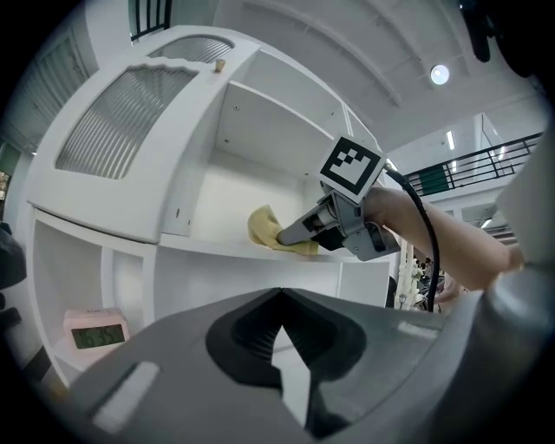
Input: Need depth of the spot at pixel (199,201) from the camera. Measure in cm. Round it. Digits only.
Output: 35
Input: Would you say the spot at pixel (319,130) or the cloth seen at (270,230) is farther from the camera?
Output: spot at pixel (319,130)
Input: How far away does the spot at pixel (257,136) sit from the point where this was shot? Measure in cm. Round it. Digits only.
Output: 33
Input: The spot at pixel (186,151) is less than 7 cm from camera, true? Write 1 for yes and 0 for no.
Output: 0
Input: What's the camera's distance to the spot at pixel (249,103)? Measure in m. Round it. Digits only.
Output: 0.23
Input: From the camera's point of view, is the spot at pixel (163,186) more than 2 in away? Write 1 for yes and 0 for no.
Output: 1
